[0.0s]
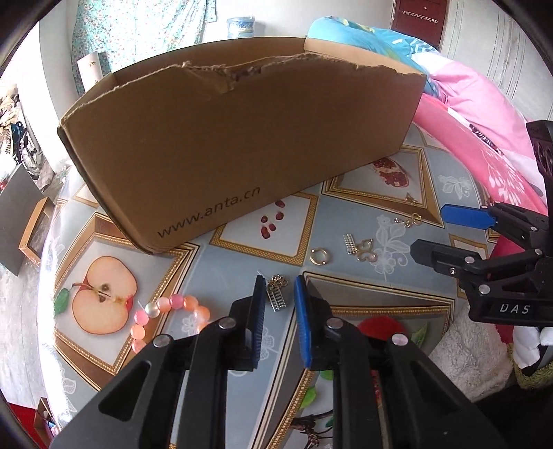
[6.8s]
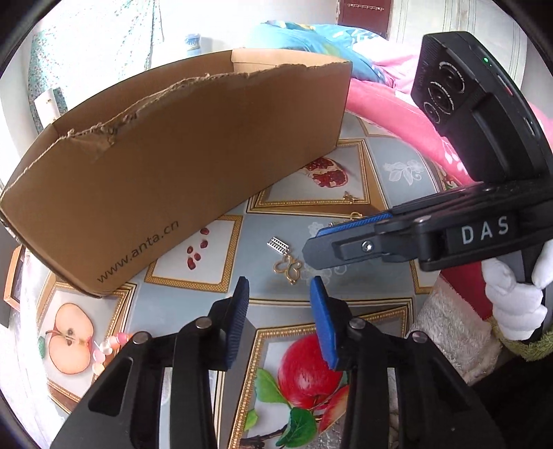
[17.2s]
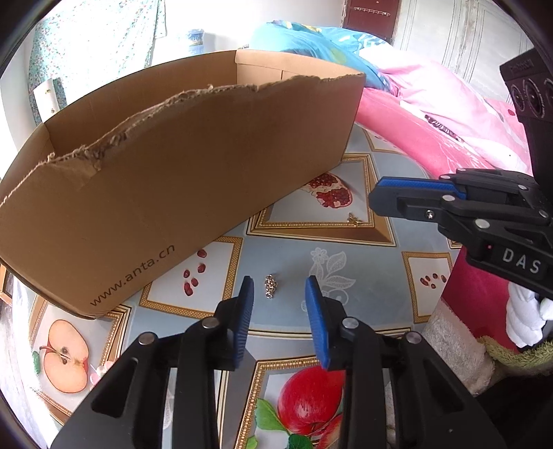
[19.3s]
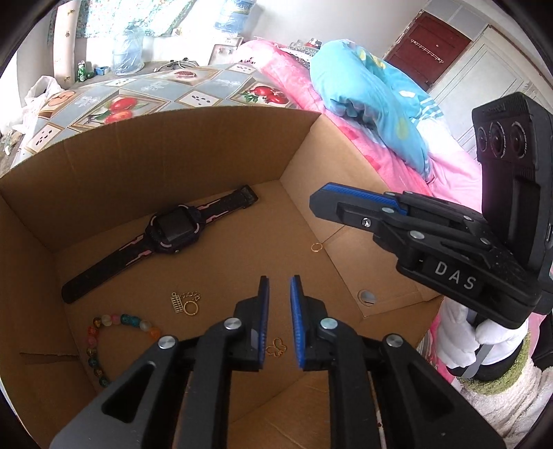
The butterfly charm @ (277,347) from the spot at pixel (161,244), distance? 143 millimeters
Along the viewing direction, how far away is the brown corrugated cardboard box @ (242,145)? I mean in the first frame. 110 millimeters
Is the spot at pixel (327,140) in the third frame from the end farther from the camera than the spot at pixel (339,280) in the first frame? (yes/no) Yes
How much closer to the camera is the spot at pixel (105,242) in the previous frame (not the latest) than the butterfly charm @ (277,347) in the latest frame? 94 millimeters
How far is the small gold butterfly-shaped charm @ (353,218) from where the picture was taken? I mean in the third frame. 191 millimeters
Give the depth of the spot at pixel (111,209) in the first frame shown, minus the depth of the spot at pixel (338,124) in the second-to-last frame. -86 millimeters
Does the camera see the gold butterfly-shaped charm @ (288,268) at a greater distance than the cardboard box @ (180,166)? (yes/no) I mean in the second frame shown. Yes
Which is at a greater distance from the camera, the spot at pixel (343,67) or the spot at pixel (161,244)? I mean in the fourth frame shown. The spot at pixel (343,67)
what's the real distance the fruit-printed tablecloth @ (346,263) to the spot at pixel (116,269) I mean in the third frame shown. 165 millimeters
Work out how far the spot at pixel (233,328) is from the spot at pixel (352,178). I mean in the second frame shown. 191 millimeters
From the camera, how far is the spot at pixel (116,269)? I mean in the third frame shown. 103 millimeters
